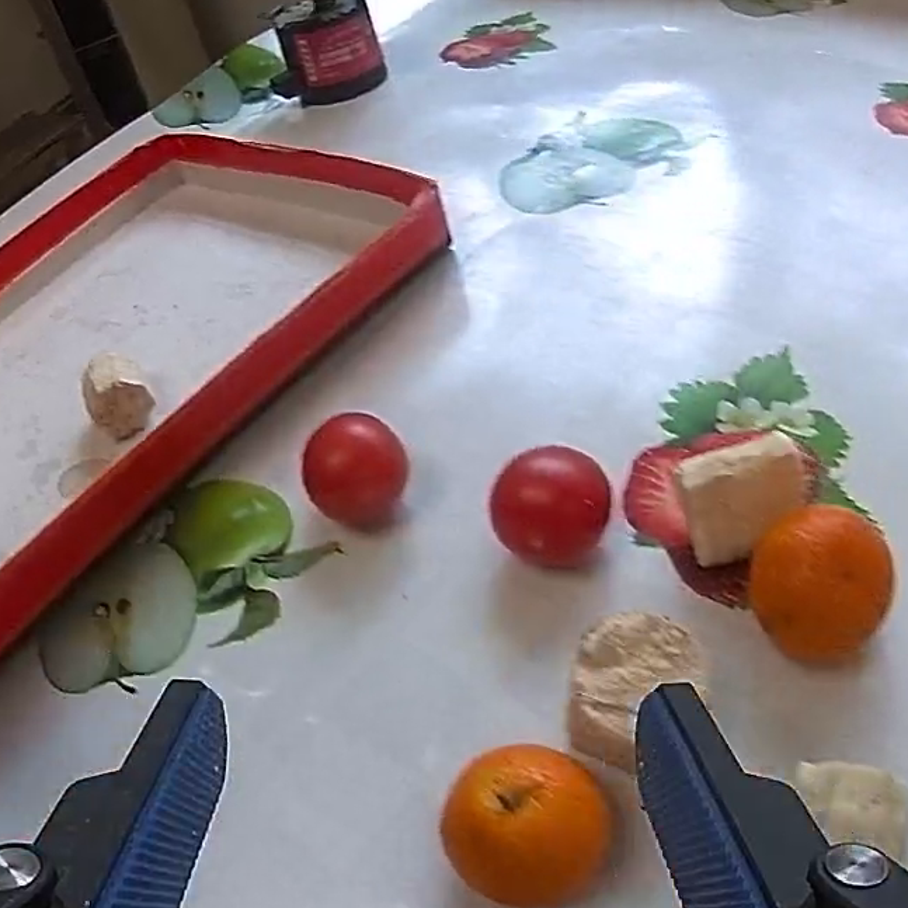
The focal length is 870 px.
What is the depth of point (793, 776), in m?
0.177
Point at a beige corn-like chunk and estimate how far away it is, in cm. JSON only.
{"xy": [859, 804], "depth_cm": 14.6}
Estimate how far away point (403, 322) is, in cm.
31.8
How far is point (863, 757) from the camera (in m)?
0.175
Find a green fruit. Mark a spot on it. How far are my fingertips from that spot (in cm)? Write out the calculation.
Where the fingertips would meet: at (432, 713), depth ~ 12.9 cm
Green fruit: at (228, 518), depth ~ 27.2 cm
Forward = object depth - fingertip depth = 27.2 - 12.9 = 14.3 cm
Right of the fingertips ~ -6.4 cm
Down from the fingertips ~ -2.3 cm
Total distance = sqrt(forward**2 + right**2 + down**2) = sqrt(14.3**2 + (-6.4)**2 + (-2.3)**2) = 15.8 cm
